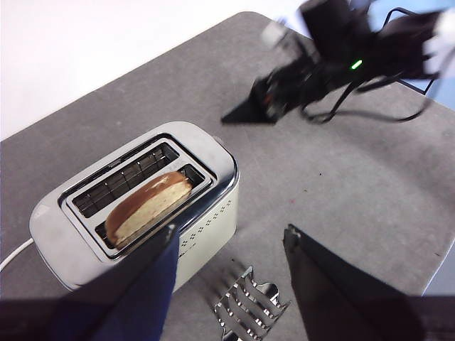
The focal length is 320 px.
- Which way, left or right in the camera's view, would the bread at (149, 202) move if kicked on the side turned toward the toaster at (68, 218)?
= right
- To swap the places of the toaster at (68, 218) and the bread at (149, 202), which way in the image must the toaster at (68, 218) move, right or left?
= right
